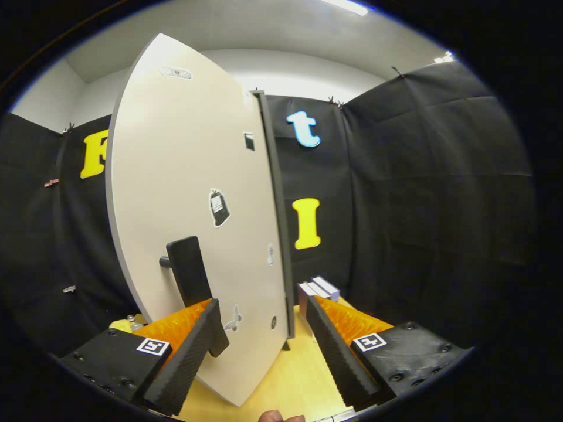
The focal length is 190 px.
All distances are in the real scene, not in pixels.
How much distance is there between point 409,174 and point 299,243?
682mm

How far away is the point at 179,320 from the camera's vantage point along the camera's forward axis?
0.095 meters

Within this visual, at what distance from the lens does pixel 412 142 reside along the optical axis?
26.32 inches

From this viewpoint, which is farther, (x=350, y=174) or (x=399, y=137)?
(x=350, y=174)

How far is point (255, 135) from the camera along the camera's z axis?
0.345m

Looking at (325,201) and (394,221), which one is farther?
(325,201)

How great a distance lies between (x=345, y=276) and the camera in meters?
1.092

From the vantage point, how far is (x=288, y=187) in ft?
3.124

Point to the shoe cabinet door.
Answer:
(186,193)

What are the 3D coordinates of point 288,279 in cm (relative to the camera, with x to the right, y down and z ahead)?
(2.0, 17.9, 41.5)

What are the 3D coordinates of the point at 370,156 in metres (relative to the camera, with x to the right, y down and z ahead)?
(0.489, -0.342, 0.931)

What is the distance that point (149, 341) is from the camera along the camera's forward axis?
0.184 ft

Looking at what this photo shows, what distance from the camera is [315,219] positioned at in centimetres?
100.8

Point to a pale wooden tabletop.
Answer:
(291, 374)

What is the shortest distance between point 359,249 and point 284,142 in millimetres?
803

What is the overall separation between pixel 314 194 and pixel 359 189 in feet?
0.920

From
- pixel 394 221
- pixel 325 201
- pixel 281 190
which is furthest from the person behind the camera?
pixel 325 201

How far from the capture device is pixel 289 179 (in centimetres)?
95.1

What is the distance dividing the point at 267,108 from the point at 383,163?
2.379 feet
